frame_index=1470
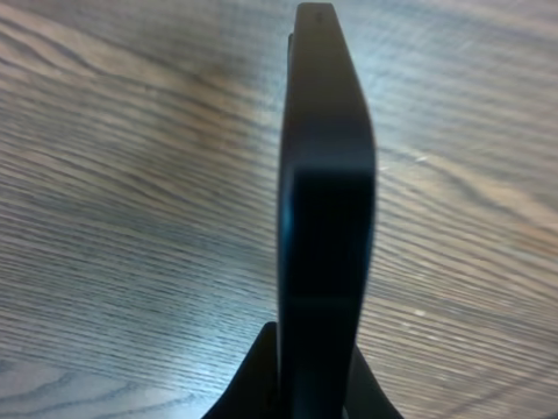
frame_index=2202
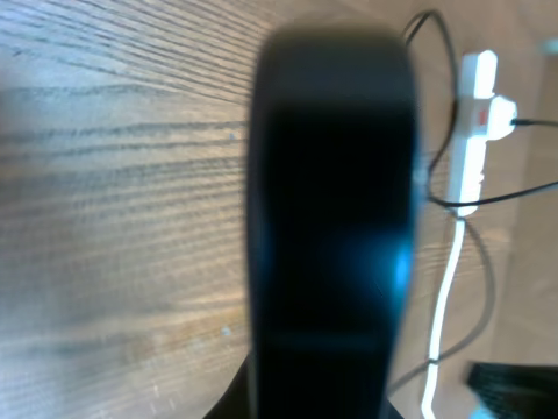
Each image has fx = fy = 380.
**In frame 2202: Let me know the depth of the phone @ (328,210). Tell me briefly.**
Maybe 5.0cm.

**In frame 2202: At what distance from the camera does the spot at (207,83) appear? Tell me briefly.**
Depth: 21.9cm.

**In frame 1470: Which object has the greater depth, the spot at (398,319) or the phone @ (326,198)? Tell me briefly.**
The spot at (398,319) sits farther back.

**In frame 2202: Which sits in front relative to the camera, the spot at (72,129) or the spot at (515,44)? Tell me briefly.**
It's the spot at (72,129).

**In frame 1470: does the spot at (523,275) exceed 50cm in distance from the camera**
No.

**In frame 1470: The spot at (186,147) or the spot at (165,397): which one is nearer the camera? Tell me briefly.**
The spot at (186,147), I think.

